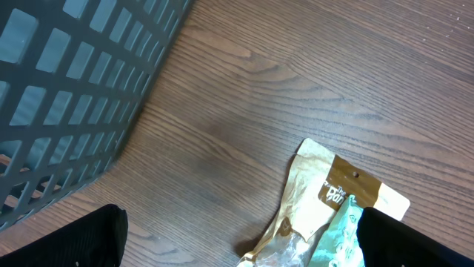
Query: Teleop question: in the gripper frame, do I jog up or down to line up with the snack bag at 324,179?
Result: down
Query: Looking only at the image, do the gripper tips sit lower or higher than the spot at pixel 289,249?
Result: higher
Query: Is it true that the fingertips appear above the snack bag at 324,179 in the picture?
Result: no
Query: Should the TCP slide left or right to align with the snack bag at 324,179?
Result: right
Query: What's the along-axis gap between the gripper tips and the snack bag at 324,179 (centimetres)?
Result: 16.6
